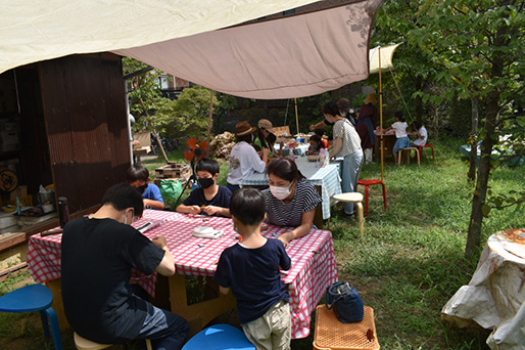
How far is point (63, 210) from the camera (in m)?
3.603
